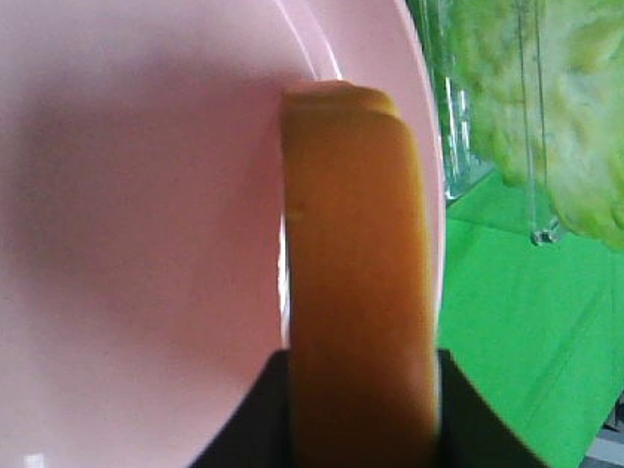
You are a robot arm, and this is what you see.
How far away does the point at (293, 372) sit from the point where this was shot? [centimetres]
About 8.8 cm

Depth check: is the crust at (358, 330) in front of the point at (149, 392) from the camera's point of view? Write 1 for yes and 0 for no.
1

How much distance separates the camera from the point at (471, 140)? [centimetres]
About 27.8 cm

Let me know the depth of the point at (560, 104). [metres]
About 0.236 m

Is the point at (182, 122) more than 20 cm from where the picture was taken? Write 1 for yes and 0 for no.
0

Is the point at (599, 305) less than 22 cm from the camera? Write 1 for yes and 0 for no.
0

